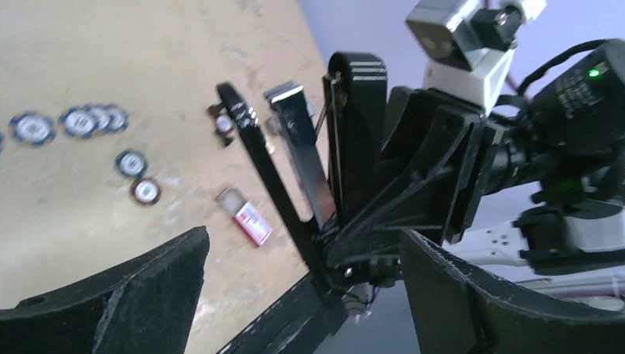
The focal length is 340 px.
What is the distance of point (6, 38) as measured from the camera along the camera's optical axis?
1.274 ft

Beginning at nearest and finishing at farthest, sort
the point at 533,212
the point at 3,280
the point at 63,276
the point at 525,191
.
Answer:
the point at 3,280 < the point at 63,276 < the point at 533,212 < the point at 525,191

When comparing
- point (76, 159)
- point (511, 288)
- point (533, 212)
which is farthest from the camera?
point (533, 212)

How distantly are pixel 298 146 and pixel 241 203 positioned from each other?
1.346 feet

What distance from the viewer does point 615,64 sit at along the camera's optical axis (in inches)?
7.27

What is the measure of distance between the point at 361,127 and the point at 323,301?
518 millimetres

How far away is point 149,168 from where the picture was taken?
0.467 m

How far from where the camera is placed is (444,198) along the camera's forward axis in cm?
21.0

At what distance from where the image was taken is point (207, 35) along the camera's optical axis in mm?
617

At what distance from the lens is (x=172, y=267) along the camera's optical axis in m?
0.110

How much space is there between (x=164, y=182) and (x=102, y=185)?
7.7 centimetres

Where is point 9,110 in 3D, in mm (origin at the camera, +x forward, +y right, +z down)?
(371, -329, -73)

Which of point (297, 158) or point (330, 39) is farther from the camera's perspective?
point (330, 39)

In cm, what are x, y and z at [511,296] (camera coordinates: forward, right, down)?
(7.4, 4.5, 2.7)

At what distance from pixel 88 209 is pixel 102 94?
156 millimetres

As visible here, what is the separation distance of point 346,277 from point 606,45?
0.696 feet

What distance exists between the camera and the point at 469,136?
188 mm

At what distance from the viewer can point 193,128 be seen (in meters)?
0.538

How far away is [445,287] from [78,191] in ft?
1.426

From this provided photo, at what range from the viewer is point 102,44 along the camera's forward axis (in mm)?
467

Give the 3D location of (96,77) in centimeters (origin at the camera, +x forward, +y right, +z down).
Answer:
(44.8, -28.5, -13.1)

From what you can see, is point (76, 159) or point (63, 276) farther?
point (76, 159)
